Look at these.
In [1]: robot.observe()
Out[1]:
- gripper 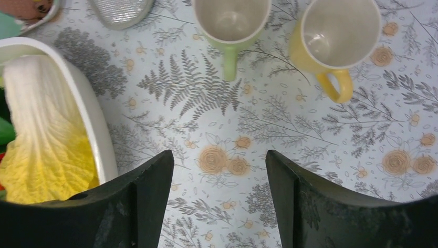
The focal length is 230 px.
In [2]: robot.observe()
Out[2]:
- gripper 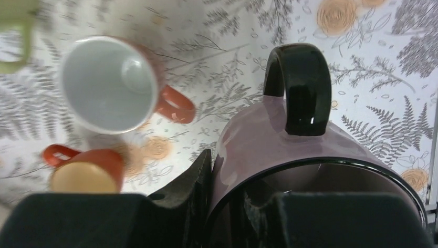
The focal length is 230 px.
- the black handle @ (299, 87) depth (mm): 80
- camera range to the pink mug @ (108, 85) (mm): 185
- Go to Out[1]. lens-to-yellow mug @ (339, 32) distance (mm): 296
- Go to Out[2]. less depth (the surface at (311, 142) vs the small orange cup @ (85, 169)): surface at (311, 142)
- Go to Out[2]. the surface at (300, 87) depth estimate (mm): 80
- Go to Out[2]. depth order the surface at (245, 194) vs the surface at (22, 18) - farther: surface at (22, 18)
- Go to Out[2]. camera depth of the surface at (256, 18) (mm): 225
